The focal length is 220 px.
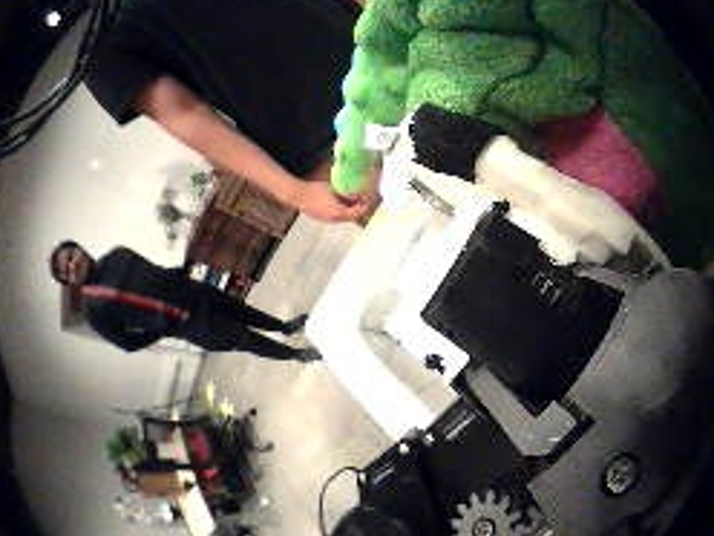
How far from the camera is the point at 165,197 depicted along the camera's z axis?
4.955ft

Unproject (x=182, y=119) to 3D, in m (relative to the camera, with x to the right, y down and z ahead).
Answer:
(-0.290, -0.258, 0.256)

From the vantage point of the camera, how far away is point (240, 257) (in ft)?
7.044

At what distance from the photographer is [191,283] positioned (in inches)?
41.65

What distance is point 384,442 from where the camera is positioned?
1.037m

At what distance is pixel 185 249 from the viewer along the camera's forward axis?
1.796m

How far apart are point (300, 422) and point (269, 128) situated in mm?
1800

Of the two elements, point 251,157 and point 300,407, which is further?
point 300,407

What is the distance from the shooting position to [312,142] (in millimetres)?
392

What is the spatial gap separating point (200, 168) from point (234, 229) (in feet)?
2.260

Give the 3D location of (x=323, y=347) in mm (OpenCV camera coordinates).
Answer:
(-79, 190, 501)

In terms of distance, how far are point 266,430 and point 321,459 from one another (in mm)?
687

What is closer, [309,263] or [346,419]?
[346,419]

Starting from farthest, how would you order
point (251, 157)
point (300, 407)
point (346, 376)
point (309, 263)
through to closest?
point (309, 263) > point (300, 407) > point (346, 376) > point (251, 157)

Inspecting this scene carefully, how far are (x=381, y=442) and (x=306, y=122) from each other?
1479 mm

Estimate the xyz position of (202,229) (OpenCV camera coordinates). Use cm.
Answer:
(-145.5, -38.7, 178.1)

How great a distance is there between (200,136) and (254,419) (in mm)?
2326

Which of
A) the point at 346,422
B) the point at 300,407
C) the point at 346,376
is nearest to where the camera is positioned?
the point at 346,376

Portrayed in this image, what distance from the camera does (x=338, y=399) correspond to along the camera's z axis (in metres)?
1.301

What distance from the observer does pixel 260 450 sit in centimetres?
146.5

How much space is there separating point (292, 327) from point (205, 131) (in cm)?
159.6

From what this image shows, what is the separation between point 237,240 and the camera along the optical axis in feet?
6.752

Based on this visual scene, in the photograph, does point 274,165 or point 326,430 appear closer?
point 274,165
